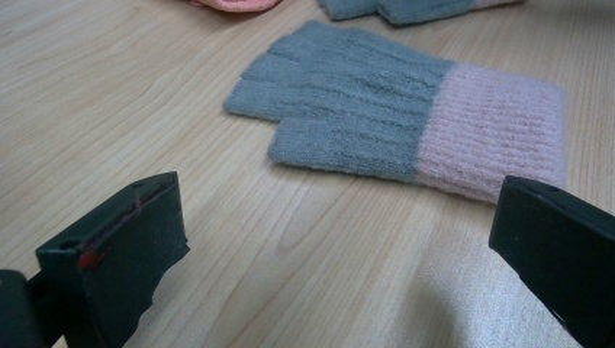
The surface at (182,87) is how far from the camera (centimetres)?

~18.8 cm.

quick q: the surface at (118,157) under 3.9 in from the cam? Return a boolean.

False

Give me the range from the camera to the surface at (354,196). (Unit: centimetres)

~13.6 cm.

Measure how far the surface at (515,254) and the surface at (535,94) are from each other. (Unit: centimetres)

~10.0 cm.

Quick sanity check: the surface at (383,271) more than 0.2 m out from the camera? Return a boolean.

False

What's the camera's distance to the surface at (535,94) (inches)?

~5.7 in.

